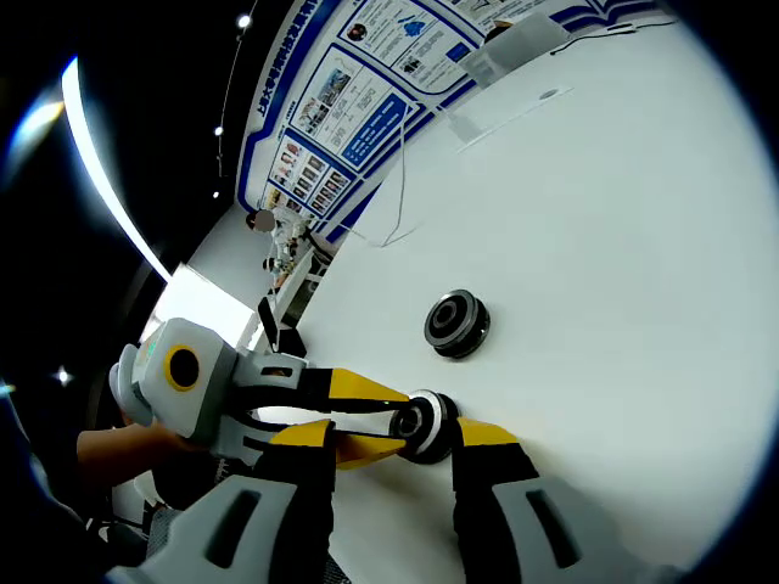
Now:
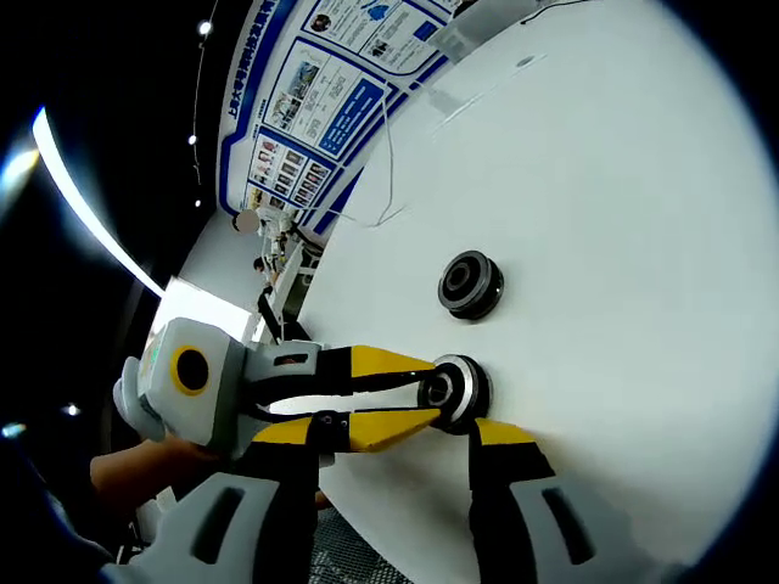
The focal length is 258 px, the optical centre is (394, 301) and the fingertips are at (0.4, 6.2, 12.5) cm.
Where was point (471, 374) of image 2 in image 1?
[441, 411]
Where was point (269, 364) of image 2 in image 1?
[257, 372]
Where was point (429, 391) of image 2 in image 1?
[400, 421]
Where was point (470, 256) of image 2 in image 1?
[459, 294]
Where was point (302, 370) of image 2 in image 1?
[285, 383]
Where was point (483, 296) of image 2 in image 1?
[466, 336]
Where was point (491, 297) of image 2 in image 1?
[474, 338]
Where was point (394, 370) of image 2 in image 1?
[370, 397]
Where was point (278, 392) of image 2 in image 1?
[261, 399]
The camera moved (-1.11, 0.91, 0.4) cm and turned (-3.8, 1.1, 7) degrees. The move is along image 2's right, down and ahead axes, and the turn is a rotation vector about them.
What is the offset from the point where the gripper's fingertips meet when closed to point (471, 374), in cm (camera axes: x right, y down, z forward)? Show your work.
Same point in image 1: (441, 411)
Lens distortion: small
Without the rotation = (441, 411) rotated by (3.8, -1.1, -7) degrees = (446, 385)
Shift in x = 446 - 471 = -25 px
Pixels from centre = 446 - 394 = 52 px
Depth = (focal length * move right - pixels from centre * move ahead) / shift = (258 * (-1.11) - 52 * 0.4) / (-25) = (-286.38 - 20.8) / (-25) = -307.18 / (-25) = 12.3 cm
Right of the camera: about 3.9 cm
Down from the camera: about 3.7 cm
Offset = (right, down, depth) - fingertips = (3.9, 3.7, 12.3) - (0.4, 6.2, 12.5) = (3.5, -2.5, -0.2) cm
Would closing now pinch that exact spot? no
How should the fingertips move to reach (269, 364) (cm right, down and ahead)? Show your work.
Same point in image 1: (257, 372)
Lens distortion: too large to triangulate
Depth by eye: about 14.8 cm
Right of the camera: about -8.0 cm
Down from the camera: about 4.0 cm
Offset = (right, down, depth) - fingertips = (-8.0, 4.0, 14.8) - (0.4, 6.2, 12.5) = (-8.4, -2.2, 2.3) cm
Would closing now pinch that exact spot? no
